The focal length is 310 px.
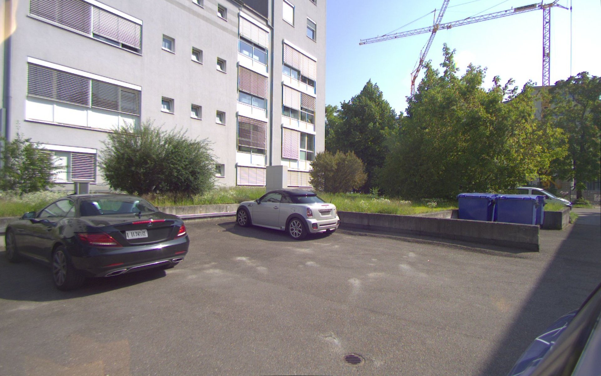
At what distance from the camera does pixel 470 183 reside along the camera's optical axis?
694 inches

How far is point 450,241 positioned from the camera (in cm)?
793

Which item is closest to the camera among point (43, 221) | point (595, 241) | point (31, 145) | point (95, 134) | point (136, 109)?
point (43, 221)

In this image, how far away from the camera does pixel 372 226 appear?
997 cm

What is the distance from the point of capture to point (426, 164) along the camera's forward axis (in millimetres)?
16152

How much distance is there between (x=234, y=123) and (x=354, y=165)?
27.0 feet

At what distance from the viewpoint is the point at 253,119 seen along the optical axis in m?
23.0

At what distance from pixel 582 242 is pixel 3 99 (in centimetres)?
1930

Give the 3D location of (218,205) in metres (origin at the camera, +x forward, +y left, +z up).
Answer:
(11.72, 2.94, -0.77)

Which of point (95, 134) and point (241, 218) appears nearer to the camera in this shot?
point (241, 218)

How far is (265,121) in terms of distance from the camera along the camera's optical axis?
21492mm

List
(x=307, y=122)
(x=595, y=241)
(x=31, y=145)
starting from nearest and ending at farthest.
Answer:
(x=595, y=241)
(x=31, y=145)
(x=307, y=122)

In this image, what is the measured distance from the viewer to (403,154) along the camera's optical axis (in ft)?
56.2

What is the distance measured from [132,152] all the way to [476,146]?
1526 cm

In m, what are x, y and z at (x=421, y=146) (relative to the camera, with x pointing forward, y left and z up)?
(17.48, -7.04, 2.07)

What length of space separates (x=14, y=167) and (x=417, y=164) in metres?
17.7

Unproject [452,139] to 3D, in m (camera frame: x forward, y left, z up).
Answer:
(18.67, -9.39, 2.60)

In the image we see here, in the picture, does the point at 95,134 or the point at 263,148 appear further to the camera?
the point at 263,148

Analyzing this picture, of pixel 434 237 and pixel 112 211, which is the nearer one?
pixel 112 211

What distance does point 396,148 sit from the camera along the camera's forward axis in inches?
722

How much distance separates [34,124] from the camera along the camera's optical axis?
38.3ft

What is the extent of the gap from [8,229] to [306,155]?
20929 millimetres

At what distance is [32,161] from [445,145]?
18113 millimetres
